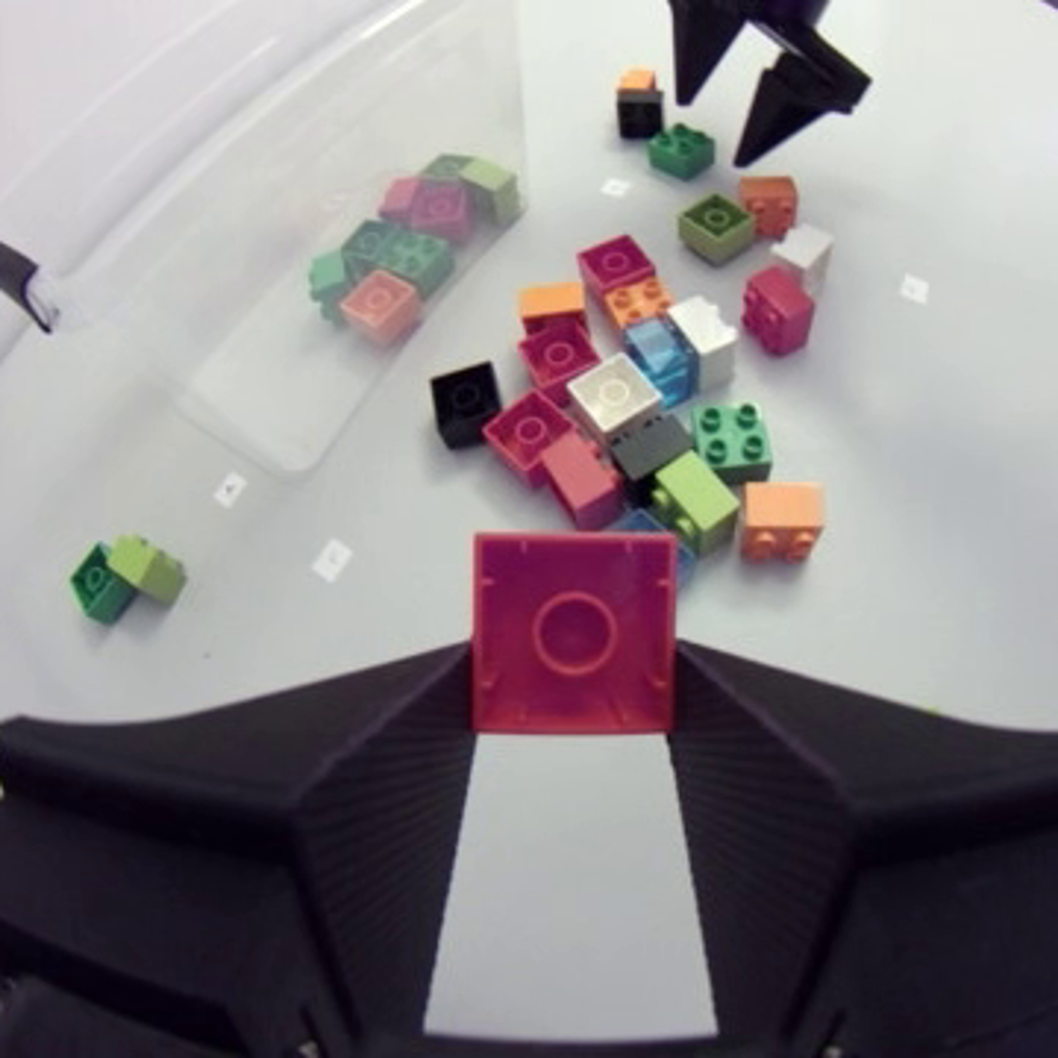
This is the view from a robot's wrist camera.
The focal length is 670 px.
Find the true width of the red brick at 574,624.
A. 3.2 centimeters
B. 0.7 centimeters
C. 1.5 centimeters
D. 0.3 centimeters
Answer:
A
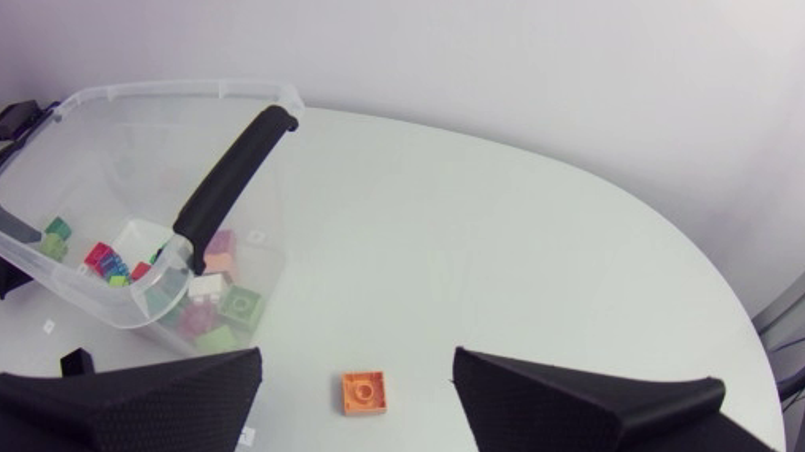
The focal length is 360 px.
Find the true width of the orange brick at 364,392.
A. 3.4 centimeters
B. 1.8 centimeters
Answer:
A
